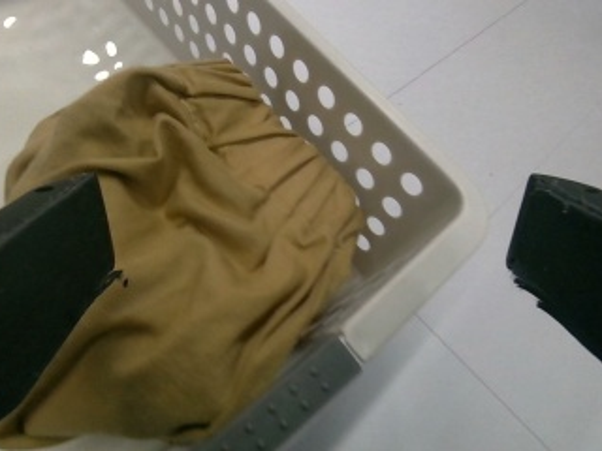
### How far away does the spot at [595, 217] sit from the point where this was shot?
7.1 cm

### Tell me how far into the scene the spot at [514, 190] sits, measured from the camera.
24.0 cm

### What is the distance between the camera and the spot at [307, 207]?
13.5 cm

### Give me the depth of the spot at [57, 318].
6.8 cm

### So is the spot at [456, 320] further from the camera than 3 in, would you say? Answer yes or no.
yes

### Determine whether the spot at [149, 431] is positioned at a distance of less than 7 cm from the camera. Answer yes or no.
no

